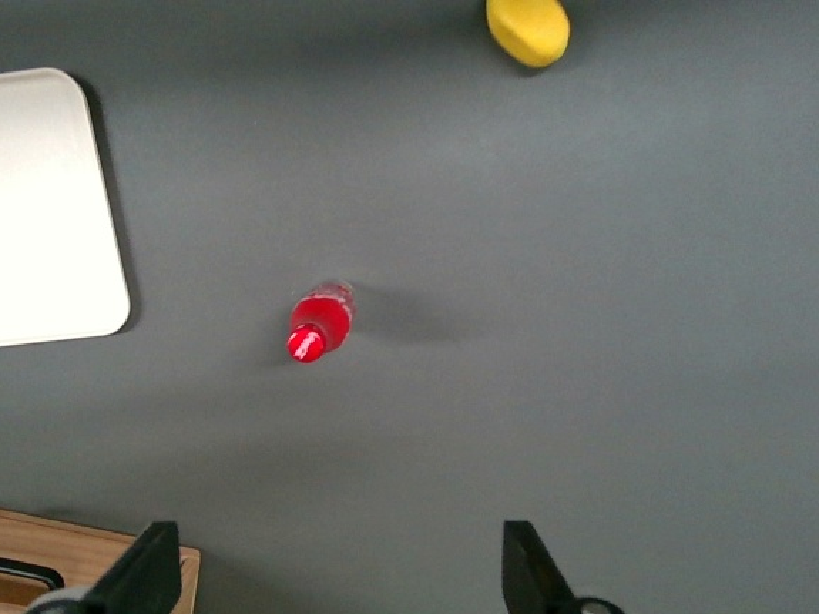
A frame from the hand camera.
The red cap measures 2.7 centimetres across.
